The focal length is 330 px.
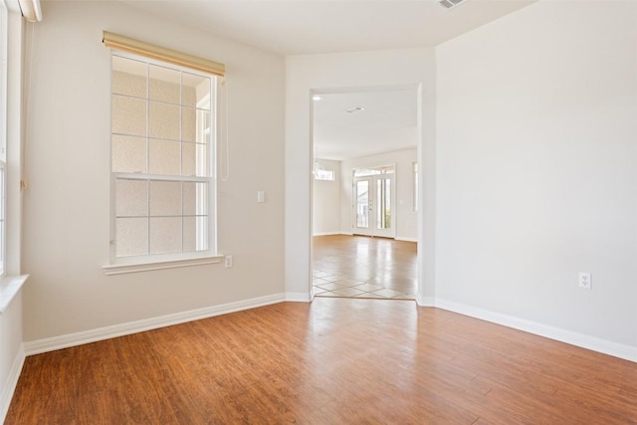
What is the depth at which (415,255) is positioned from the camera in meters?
7.01

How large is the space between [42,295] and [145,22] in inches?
91.3

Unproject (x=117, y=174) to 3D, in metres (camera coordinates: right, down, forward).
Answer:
(-1.67, -0.32, 2.77)

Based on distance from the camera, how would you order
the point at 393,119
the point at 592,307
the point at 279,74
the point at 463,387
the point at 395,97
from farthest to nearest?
the point at 393,119, the point at 395,97, the point at 279,74, the point at 592,307, the point at 463,387

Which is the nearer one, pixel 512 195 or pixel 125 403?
pixel 125 403

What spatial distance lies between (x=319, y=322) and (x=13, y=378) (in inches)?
82.8

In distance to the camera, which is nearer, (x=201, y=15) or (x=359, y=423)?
(x=359, y=423)

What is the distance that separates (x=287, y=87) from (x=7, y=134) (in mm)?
2443

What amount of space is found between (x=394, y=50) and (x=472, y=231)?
6.78ft

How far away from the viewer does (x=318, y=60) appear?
366 cm

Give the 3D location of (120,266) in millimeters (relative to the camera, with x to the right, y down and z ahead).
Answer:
(-1603, 436, 2693)

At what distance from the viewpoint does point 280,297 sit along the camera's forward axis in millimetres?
3699

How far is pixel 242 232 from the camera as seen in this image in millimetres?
3432

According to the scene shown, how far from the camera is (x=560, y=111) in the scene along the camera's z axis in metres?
2.64

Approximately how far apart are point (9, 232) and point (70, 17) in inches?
64.0

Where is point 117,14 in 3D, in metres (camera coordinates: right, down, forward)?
(-1.62, -1.60, 2.69)

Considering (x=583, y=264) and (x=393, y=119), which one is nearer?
(x=583, y=264)

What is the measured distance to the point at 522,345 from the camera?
255 cm

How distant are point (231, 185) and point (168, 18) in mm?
1560

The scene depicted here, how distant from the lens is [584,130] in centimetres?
251

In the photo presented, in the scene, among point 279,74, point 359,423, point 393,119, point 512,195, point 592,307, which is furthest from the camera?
point 393,119

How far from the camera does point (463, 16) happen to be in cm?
292

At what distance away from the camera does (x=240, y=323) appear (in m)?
3.01
